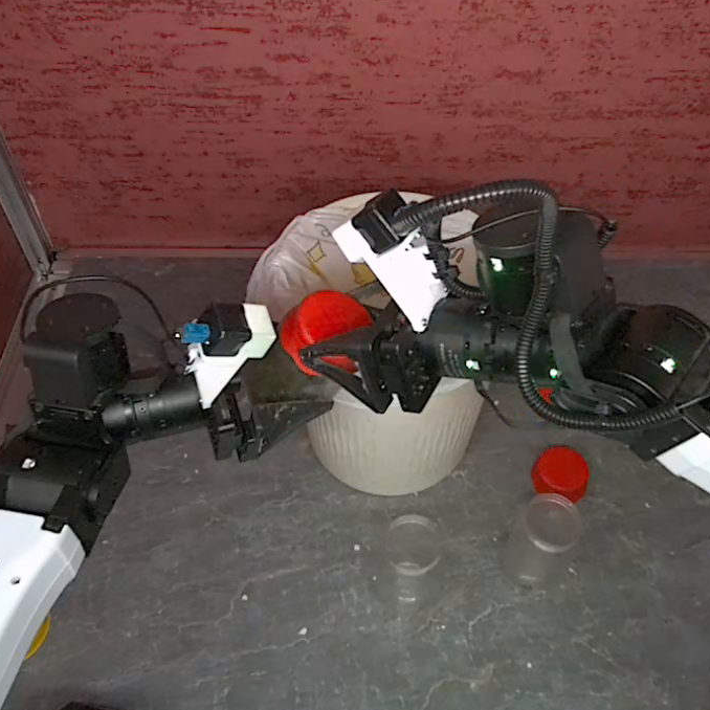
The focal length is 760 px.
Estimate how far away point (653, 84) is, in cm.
102.4
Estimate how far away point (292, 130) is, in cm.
108.3
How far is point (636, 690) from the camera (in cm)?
82.4
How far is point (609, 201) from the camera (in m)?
1.184
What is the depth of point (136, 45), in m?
0.984
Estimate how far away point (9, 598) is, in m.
0.462
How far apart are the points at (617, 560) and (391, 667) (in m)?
0.303
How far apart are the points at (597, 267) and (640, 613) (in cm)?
59.0
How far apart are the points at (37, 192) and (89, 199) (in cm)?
7.8
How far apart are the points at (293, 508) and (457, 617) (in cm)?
23.9
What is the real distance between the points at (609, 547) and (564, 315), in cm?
58.3
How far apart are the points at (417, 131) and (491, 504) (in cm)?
52.5
